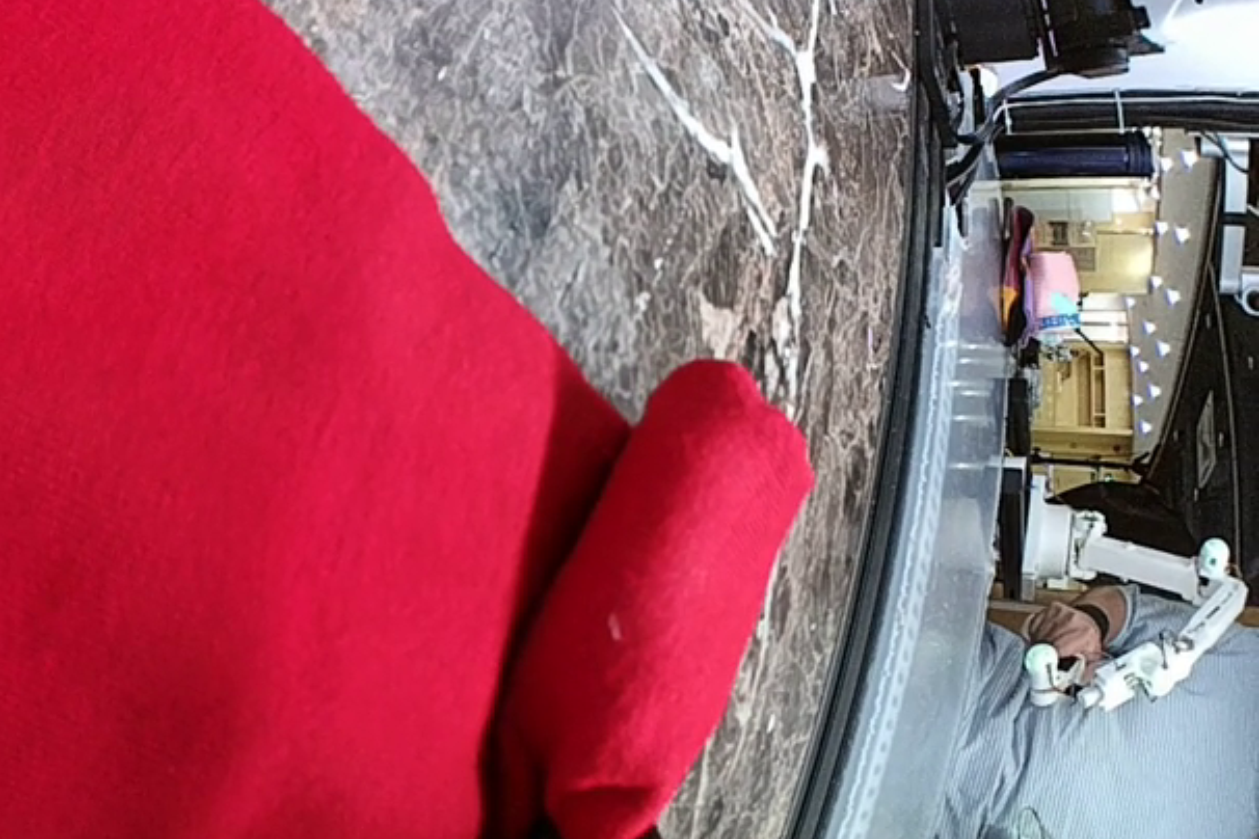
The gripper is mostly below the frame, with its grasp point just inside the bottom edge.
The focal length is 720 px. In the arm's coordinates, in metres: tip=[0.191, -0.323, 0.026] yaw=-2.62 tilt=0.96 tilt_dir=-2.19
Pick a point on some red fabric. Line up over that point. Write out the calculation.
Red fabric: pixel (318, 592)
Where the gripper would land: (563, 825)
Offset right in the picture ≈ -0.036 m
Offset up in the picture ≈ 0.042 m
Picture right, in the arm's axes = (cos(yaw), sin(yaw)) = (cos(-2.62), sin(-2.62)) = (-0.867, -0.498)
Picture up, in the arm's axes = (-sin(yaw), cos(yaw)) = (0.498, -0.867)
Move = offset right × picture right + offset up × picture up = -0.036 × (-0.867, -0.498) + 0.042 × (0.498, -0.867) = (0.052, -0.018) m
Target = tip + move = (0.191, -0.323) + (0.052, -0.018) = (0.243, -0.341) m
Distance to move = √(0.052² + (-0.018)²) = 0.055 m
Already lined up (within 0.02 m)? 0.055 ≥ 0.02, so no
